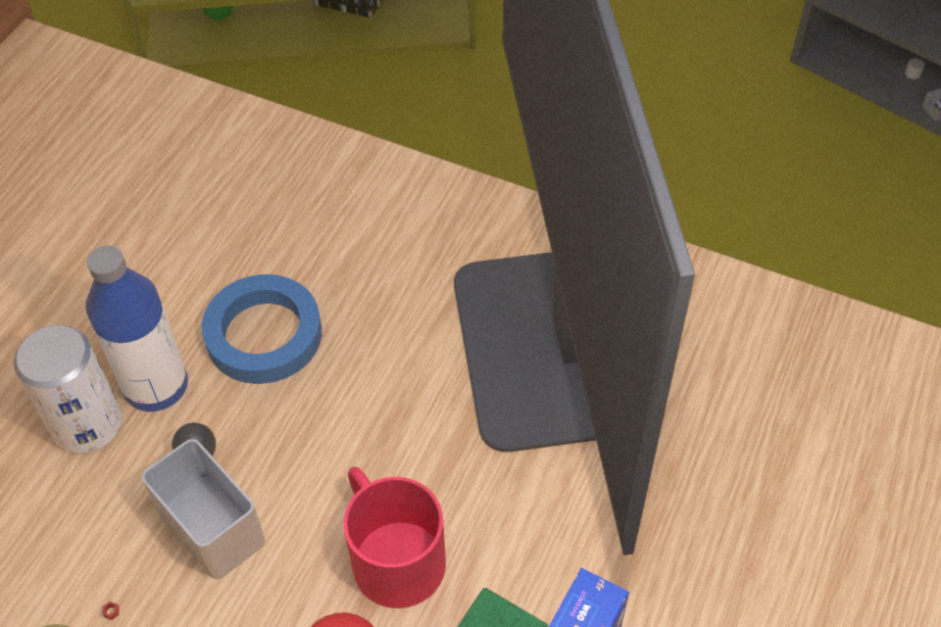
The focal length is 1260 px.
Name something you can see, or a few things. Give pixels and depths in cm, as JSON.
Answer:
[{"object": "bottle", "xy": [134, 332], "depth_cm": 108.8}]

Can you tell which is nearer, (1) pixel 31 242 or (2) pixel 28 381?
(2) pixel 28 381

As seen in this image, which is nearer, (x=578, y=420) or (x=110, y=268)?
(x=110, y=268)

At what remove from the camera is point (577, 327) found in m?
1.027

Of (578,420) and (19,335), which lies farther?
(19,335)

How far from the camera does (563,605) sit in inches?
34.91

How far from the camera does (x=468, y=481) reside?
3.753ft

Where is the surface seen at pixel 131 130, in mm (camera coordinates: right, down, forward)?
(-378, -204, 1403)

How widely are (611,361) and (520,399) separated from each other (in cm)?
29.4

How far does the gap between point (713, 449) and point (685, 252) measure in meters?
0.522

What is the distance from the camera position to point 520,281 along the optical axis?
1.262 meters

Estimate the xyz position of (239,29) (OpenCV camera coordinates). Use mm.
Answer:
(-474, -582, 2580)

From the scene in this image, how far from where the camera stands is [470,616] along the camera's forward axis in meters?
1.040

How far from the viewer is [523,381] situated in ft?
3.915

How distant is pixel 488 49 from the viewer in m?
2.563

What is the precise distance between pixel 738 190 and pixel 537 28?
137.1 cm

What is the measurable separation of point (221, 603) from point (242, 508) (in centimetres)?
8.3

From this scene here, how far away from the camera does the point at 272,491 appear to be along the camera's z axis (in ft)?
3.742
